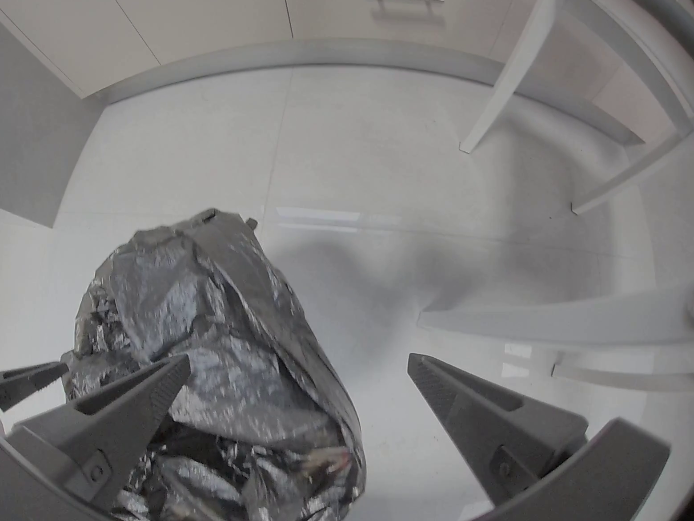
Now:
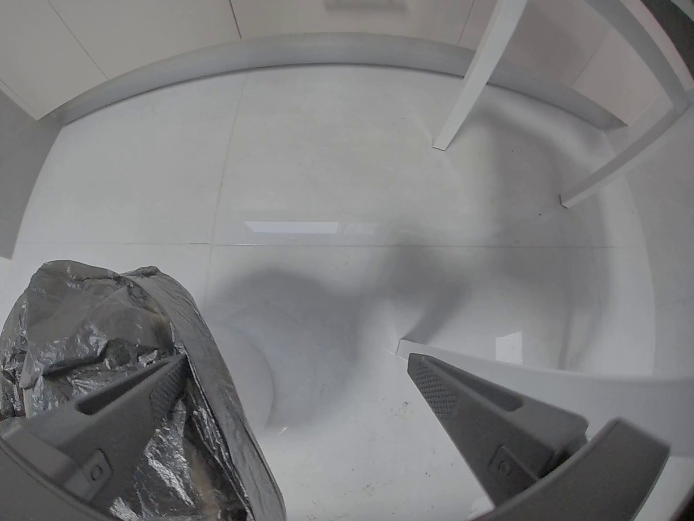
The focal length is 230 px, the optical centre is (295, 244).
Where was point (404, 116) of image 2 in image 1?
[436, 120]
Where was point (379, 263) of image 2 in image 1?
[407, 248]
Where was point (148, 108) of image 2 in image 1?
[196, 95]
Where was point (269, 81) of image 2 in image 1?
[314, 79]
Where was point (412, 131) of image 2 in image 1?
[443, 135]
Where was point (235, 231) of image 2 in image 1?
[283, 212]
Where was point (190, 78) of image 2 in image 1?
[238, 70]
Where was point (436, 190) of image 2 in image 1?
[460, 189]
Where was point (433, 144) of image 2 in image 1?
[460, 148]
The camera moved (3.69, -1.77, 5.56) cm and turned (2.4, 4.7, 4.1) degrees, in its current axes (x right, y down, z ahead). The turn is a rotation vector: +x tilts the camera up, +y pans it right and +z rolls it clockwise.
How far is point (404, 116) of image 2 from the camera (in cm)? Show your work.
Same point in image 1: (436, 120)
Lens distortion: too large to triangulate
Estimated depth ≈ 40.6 cm
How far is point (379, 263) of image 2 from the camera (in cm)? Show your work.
Same point in image 1: (407, 248)
Lens distortion: too large to triangulate
Estimated depth ≈ 32.9 cm
